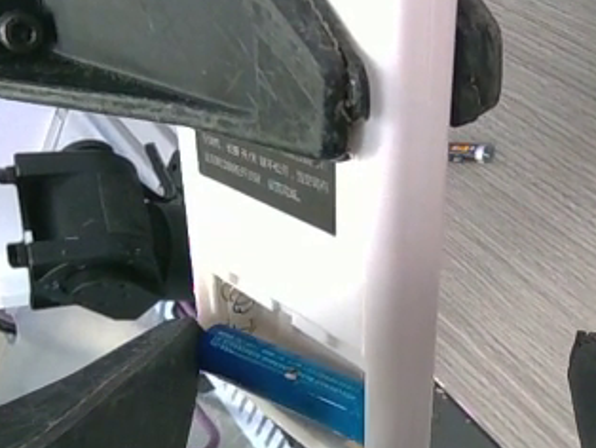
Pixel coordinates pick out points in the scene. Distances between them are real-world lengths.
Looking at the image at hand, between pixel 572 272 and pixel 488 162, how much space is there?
0.07m

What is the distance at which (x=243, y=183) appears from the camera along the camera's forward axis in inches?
4.69

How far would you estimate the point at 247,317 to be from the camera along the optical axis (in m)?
0.14

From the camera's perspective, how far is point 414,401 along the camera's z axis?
11.4 centimetres

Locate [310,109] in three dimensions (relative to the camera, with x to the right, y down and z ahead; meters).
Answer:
(0.002, -0.014, 0.090)

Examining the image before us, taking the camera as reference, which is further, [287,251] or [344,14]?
[287,251]

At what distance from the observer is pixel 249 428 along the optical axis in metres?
0.49

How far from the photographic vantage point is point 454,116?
0.10 meters

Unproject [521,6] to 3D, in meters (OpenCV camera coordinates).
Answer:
(0.111, -0.109, 0.364)

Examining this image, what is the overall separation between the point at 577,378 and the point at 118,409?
0.08 meters

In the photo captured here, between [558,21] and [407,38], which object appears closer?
[407,38]

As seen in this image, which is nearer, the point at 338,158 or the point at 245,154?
the point at 338,158

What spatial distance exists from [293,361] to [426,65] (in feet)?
0.19

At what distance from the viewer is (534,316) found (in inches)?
13.49

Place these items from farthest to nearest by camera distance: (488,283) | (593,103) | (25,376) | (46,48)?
1. (25,376)
2. (488,283)
3. (593,103)
4. (46,48)

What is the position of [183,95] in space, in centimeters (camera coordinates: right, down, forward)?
(-1.6, -1.8, 11.1)

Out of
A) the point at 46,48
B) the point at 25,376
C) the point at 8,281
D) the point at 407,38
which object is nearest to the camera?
the point at 407,38

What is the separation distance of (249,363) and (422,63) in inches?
2.53

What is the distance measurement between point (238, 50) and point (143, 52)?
25mm

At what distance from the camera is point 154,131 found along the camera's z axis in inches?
23.72

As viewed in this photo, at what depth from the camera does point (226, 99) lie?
10.3cm

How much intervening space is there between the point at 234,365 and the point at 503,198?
257 mm

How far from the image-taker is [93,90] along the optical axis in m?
0.12
